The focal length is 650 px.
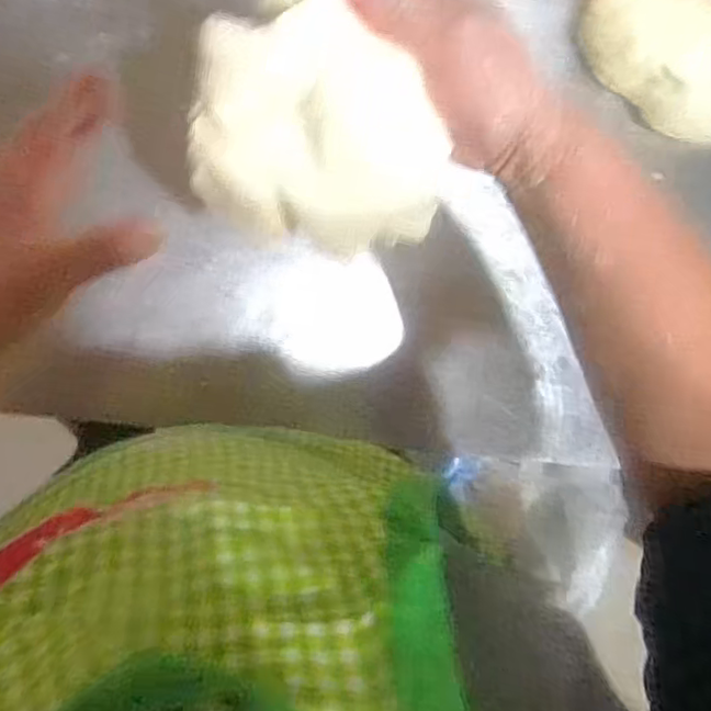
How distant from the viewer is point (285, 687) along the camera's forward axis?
0.222m

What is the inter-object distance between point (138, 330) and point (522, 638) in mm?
370

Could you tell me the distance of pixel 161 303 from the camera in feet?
1.714

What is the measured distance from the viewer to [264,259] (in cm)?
53.0

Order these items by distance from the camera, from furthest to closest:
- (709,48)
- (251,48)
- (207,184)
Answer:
1. (709,48)
2. (207,184)
3. (251,48)

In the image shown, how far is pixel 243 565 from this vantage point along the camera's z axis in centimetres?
26.6

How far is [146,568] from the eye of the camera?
0.866 feet

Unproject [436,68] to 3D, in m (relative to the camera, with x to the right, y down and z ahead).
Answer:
(0.036, -0.128, 0.275)

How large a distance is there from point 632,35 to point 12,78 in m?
0.513

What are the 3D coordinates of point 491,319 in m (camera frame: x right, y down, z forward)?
(0.114, -0.034, 0.566)

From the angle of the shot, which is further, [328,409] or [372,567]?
[328,409]

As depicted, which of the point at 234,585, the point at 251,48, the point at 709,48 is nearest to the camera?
the point at 234,585

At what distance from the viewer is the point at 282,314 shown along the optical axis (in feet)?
1.772

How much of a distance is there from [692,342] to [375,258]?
269 millimetres

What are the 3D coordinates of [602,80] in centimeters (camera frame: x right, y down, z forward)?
(21.3, -23.8, 54.4)

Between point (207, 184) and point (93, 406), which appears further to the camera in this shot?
point (93, 406)

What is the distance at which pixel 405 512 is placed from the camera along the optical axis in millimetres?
303

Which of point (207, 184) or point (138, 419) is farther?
point (138, 419)

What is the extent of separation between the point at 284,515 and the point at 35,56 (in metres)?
0.437

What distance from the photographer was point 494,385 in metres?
0.582

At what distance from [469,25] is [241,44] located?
10.5cm

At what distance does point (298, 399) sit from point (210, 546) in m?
0.280

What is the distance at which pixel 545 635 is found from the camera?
0.264 m
